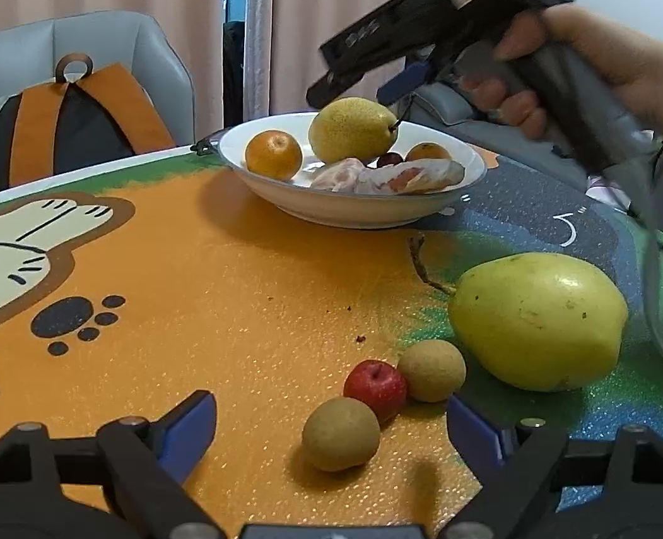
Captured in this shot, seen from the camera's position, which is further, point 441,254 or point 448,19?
point 441,254

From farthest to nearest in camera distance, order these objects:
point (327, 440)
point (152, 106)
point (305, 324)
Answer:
point (152, 106), point (305, 324), point (327, 440)

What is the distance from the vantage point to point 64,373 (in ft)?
0.605

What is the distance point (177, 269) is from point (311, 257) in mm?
80

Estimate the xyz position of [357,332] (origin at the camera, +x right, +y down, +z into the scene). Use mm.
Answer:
(12, 30, 226)

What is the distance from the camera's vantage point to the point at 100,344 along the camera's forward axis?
203 mm

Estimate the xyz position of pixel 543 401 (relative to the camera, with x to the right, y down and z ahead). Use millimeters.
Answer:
(95, 59, 190)

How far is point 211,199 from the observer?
1.141 feet

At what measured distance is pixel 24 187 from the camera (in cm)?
36.7

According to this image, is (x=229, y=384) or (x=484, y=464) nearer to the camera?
(x=484, y=464)

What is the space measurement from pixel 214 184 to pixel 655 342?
0.342 m

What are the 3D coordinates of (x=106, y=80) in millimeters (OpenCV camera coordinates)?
(-349, -297, 630)

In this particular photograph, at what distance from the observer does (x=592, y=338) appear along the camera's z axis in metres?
0.159

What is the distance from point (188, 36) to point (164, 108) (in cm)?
84.9

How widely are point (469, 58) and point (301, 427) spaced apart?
0.765ft

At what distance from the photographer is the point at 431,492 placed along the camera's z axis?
151 millimetres

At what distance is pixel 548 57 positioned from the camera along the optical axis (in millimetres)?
222

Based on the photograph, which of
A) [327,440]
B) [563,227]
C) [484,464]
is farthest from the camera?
[563,227]

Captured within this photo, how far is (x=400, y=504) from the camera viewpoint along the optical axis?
0.480 feet

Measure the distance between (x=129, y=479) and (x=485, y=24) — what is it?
27.2 centimetres

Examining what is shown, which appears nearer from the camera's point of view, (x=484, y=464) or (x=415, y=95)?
(x=484, y=464)

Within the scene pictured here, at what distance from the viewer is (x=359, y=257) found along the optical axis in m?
0.288

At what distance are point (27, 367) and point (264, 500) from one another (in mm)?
131
